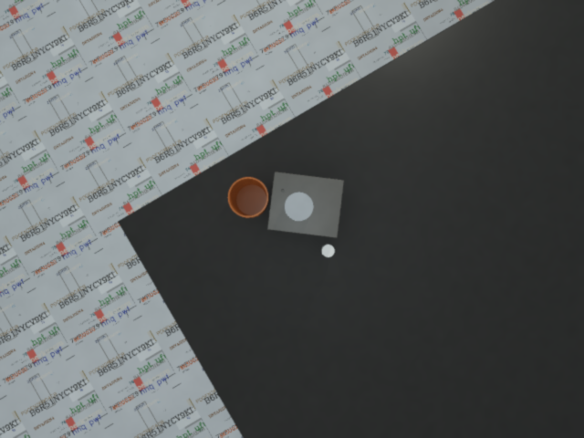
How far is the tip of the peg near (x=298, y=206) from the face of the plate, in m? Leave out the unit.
0.023
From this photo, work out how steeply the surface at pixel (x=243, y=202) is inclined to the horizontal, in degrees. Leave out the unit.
1
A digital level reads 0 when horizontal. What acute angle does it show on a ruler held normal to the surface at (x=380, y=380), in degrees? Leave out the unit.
90
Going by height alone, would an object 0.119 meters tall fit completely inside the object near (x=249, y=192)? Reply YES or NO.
NO
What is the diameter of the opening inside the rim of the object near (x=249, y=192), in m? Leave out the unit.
0.062
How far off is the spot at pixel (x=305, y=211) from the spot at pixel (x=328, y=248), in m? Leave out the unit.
0.104
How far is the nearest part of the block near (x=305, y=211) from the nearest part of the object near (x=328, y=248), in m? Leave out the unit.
0.014
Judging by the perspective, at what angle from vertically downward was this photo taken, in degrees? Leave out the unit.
2
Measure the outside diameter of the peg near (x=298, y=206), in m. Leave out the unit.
0.045
